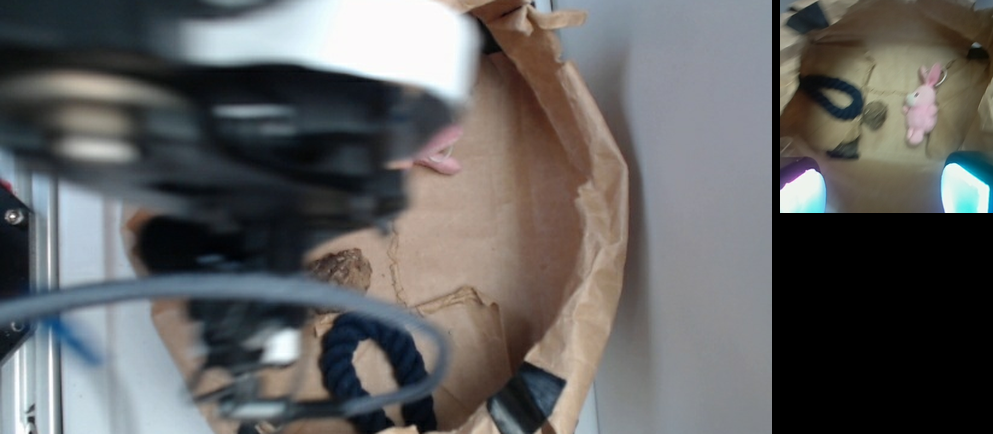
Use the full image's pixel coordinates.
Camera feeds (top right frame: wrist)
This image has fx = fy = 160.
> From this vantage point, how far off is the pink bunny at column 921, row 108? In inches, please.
The depth is 8.5 in.
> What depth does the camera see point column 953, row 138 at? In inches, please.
The camera is 9.5 in from point column 953, row 138.
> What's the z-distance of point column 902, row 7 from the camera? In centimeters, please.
Looks like 19.0 cm.
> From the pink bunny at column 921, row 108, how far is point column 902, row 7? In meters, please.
Around 0.124 m.
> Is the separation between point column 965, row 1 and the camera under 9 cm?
no
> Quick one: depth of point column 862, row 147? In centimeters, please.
I'd say 23.5 cm.
